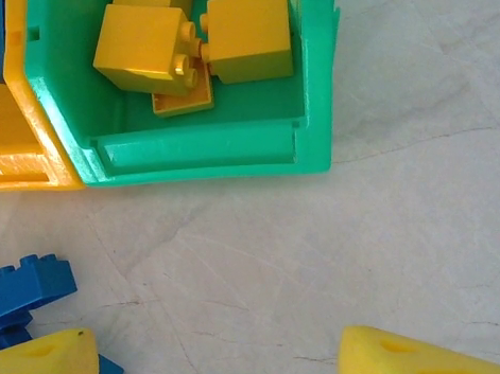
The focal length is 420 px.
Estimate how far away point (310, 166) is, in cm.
18.3
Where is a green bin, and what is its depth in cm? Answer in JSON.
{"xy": [268, 127], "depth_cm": 17.6}
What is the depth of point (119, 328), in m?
0.23
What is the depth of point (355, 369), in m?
0.08
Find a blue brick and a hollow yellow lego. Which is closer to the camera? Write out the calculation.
Blue brick: pixel (42, 280), depth ≈ 21.6 cm
Hollow yellow lego: pixel (248, 48), depth ≈ 19.3 cm
Compare the depths: 19.3 < 21.6
Answer: hollow yellow lego
